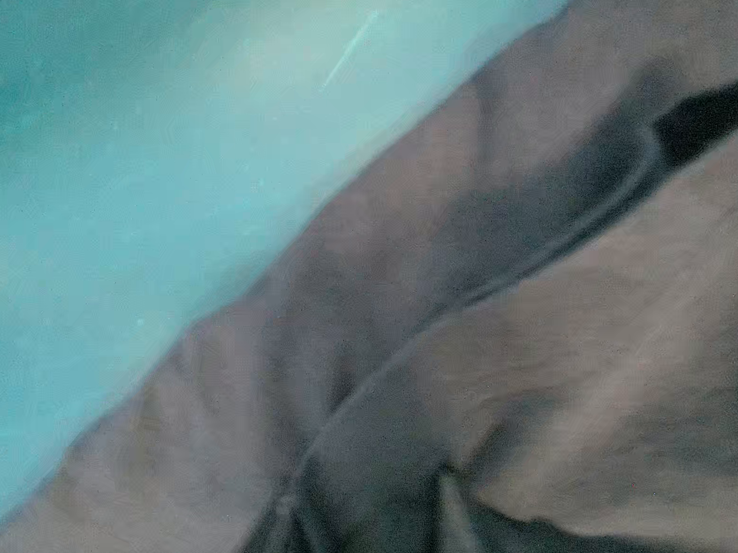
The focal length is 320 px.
Q: Which is nearer to us in this shot, point (90, 89) or point (417, 62)?
A: point (417, 62)
Q: which of point (419, 32) and point (1, 92) does the camera see from farther away
A: point (1, 92)
Q: Give me the range from the camera to point (723, 251). A rough figure will do.
A: 7 cm
Q: Compute the depth of point (237, 44) in camera coordinates. A rough figure will do.
A: 10 cm
Q: What's the z-distance of point (327, 250) from the camera? A rough figure will do.
A: 10 cm
Q: Work out how far point (1, 92) is from point (419, 32). A rough figure will do.
A: 15 cm
Q: How far off is point (237, 44) from point (327, 250)? A rough figure will do.
A: 7 cm
